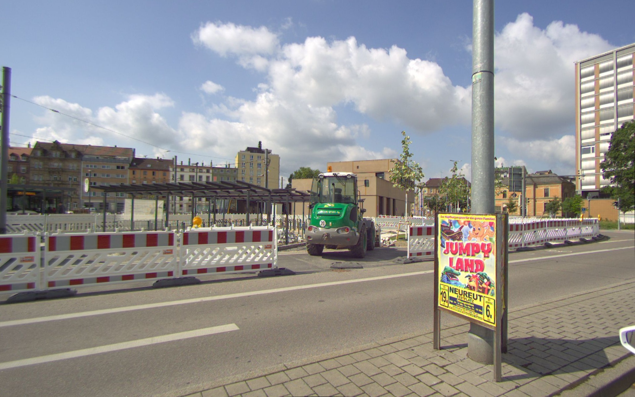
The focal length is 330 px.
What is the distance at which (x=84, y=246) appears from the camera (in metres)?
5.92

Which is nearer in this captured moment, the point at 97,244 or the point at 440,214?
the point at 440,214

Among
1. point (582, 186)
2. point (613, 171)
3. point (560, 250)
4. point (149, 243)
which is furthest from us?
point (582, 186)

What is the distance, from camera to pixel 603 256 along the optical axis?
10.2 metres

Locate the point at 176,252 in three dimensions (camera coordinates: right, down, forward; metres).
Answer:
(-5.16, 1.78, 11.71)

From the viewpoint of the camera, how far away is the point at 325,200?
10.2m

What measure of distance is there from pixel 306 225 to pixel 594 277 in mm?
7100

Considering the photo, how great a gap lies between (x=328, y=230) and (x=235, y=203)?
2436 centimetres

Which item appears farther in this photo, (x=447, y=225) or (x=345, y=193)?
(x=345, y=193)

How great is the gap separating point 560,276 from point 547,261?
105 inches

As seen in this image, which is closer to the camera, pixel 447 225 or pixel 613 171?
pixel 447 225

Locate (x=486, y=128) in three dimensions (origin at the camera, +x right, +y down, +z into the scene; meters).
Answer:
(1.47, -0.61, 2.88)

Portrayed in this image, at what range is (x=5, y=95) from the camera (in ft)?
44.7

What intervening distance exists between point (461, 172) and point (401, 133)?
18.2 meters

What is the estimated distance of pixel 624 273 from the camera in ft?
24.0

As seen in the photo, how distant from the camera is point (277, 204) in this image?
1217 inches

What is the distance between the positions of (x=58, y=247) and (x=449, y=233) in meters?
6.45

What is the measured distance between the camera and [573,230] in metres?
16.8

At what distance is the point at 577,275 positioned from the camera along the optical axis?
719 cm

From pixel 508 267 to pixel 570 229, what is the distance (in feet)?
37.5

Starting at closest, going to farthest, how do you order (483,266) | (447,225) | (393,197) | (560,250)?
(447,225) < (483,266) < (560,250) < (393,197)

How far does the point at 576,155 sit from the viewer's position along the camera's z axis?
79686 millimetres

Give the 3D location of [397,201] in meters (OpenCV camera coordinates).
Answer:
(9.59, 0.11, 40.15)
